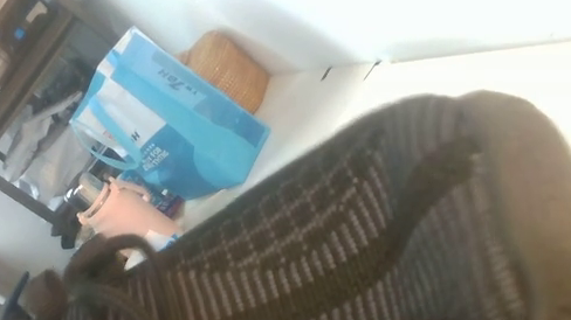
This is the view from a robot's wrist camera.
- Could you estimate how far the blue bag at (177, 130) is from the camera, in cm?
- Roughly 108.5 centimetres.
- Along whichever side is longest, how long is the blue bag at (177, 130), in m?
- Roughly 0.284 metres.
